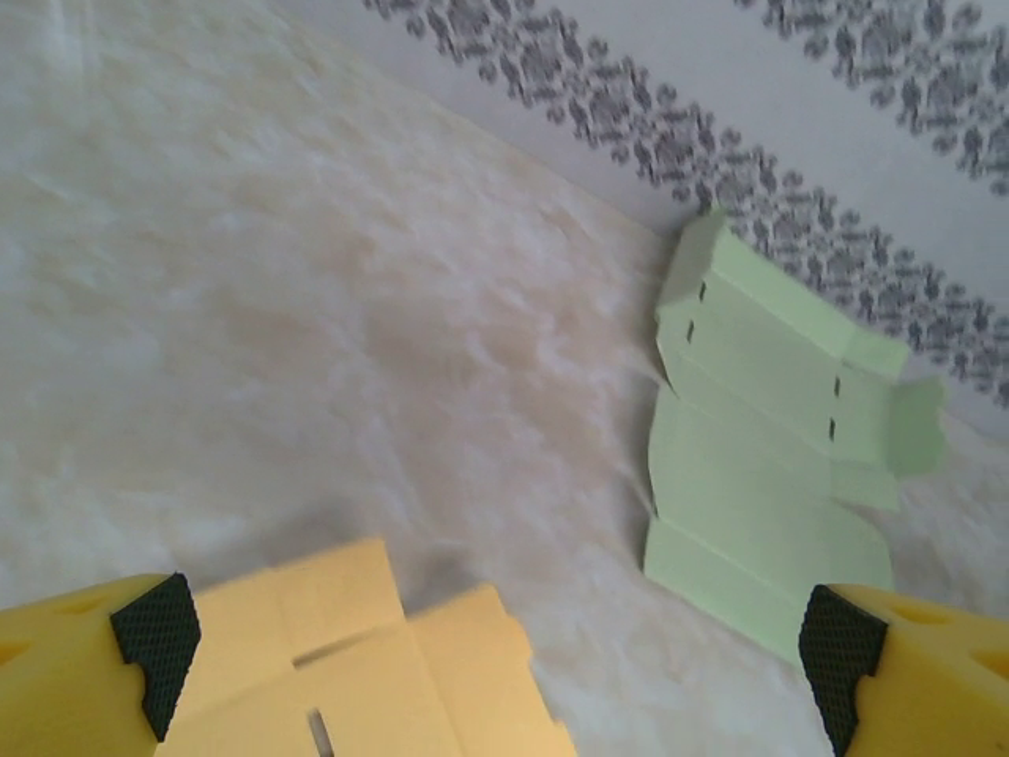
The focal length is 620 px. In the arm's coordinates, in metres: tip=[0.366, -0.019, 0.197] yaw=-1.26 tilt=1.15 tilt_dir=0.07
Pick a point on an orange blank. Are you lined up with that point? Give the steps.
Orange blank: at (377, 663)
Where the gripper would land, going straight down: (262, 733)
Gap right in the image ≈ 0.037 m
Gap up in the image ≈ 0.027 m
Image right, in the arm's axes = (cos(yaw), sin(yaw)) = (cos(-1.26), sin(-1.26)) = (0.306, -0.952)
Image up, in the arm's axes = (-sin(yaw), cos(yaw)) = (0.952, 0.306)
Move = gap right · image right + gap up · image up = 0.037 · (0.306, -0.952) + 0.027 · (0.952, 0.306) = (0.037, -0.027) m
New position = tip + move = (0.366, -0.019) + (0.037, -0.027) = (0.403, -0.046) m
Distance to move = √(0.037² + (-0.027)²) = 0.046 m
Lined up (within 0.02 m)? 0.046 ≥ 0.02, so no
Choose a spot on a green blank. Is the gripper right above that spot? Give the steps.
Green blank: at (773, 473)
Where the gripper would land, going straight down: (262, 733)
Gap right in the image ≈ 0.311 m
Gap up in the image ≈ 0.181 m
Image right, in the arm's axes = (cos(yaw), sin(yaw)) = (cos(-1.26), sin(-1.26)) = (0.306, -0.952)
Image up, in the arm's axes = (-sin(yaw), cos(yaw)) = (0.952, 0.306)
Move = gap right · image right + gap up · image up = 0.311 · (0.306, -0.952) + 0.181 · (0.952, 0.306) = (0.267, -0.241) m
New position = tip + move = (0.366, -0.019) + (0.267, -0.241) = (0.633, -0.260) m
Distance to move = √(0.267² + (-0.241)²) = 0.360 m
Lined up (within 0.02 m)? 0.360 ≥ 0.02, so no
